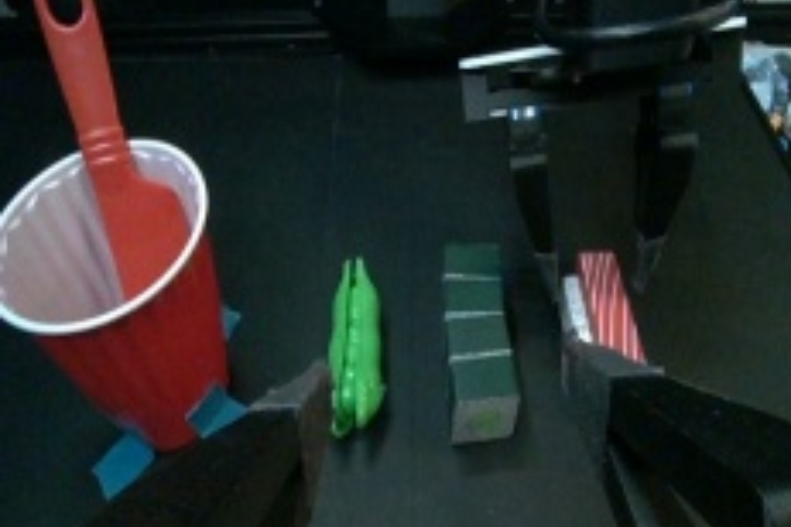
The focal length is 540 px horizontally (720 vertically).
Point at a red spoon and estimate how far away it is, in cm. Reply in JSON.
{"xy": [83, 66], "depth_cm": 28.2}
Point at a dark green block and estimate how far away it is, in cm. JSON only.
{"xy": [477, 340], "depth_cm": 33.7}
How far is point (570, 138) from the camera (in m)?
0.503
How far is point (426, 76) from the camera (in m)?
0.541
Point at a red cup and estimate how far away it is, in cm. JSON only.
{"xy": [104, 258], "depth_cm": 32.2}
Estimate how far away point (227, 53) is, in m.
0.567
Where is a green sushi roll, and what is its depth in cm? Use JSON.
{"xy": [357, 354], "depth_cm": 34.6}
